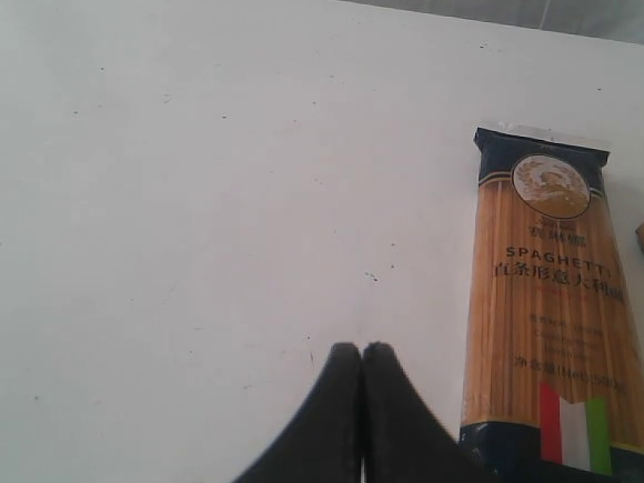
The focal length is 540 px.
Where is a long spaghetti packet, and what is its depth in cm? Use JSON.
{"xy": [556, 414], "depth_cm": 24.3}
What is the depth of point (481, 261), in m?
0.327
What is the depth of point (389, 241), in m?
0.358
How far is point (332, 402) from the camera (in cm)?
9.0
